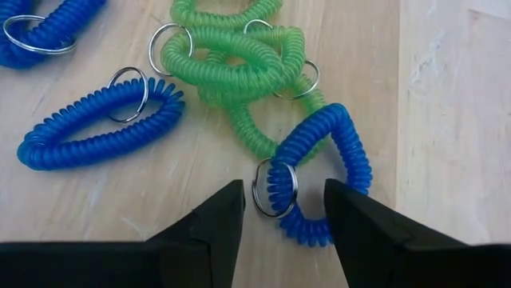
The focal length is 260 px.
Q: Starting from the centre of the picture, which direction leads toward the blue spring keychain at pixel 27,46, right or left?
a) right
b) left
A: b
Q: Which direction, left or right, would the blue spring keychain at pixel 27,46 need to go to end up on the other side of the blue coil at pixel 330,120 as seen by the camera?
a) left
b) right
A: b
